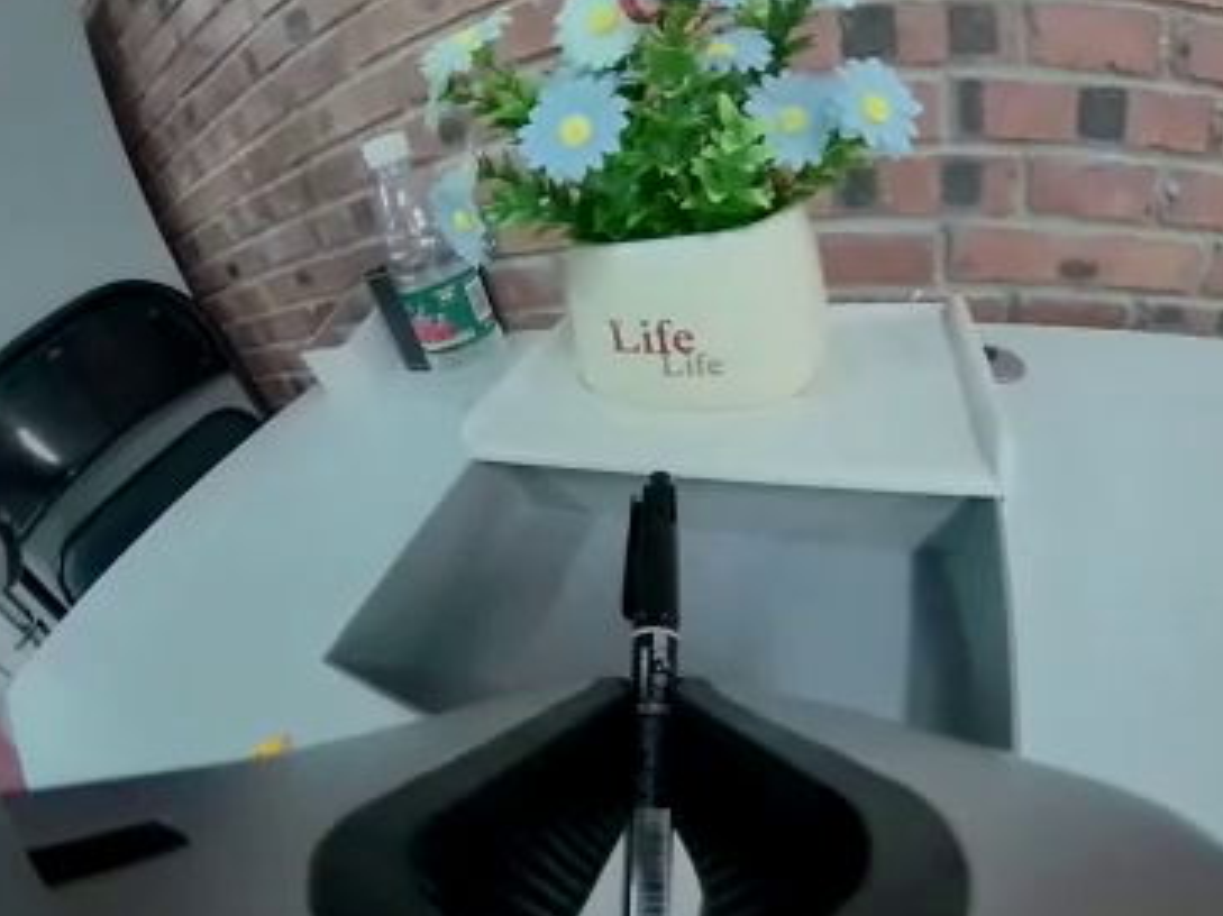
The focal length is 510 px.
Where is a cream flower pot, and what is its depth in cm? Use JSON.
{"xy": [712, 318], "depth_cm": 19.9}
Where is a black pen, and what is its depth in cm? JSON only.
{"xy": [651, 523], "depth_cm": 14.5}
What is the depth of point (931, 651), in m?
0.175
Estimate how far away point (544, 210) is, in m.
0.206
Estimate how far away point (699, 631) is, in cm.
21.3
